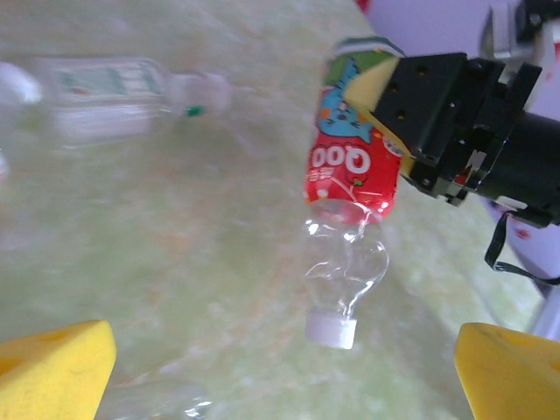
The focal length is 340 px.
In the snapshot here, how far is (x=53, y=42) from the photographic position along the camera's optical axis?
321 millimetres

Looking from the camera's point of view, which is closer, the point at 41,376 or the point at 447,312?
the point at 41,376

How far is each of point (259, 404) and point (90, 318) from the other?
0.155m

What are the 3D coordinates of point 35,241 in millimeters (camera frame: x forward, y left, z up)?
(256, 184, -24)

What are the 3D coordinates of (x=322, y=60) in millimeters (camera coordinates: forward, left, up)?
(525, -65, 228)

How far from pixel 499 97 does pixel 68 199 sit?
311mm

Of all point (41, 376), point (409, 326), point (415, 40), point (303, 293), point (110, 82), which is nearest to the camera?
point (41, 376)

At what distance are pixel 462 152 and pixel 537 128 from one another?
0.038 m

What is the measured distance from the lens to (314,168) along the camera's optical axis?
0.744 ft

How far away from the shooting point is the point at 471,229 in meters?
0.555

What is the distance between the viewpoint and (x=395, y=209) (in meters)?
0.478

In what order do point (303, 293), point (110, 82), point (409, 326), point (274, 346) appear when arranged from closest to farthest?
point (110, 82), point (274, 346), point (303, 293), point (409, 326)

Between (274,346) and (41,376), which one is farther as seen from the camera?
(274,346)

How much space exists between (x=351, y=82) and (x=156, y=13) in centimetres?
29.6

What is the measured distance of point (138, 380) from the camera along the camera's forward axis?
256 mm

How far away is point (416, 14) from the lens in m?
0.640

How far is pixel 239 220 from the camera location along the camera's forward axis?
13.74 inches

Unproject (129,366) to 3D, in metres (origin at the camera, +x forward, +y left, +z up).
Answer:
(0.256, 0.114, -0.118)

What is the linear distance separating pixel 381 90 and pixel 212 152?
0.681 feet

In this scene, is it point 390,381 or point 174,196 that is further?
point 390,381

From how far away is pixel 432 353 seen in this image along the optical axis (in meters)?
0.413

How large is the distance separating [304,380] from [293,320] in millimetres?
54

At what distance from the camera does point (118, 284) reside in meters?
0.273
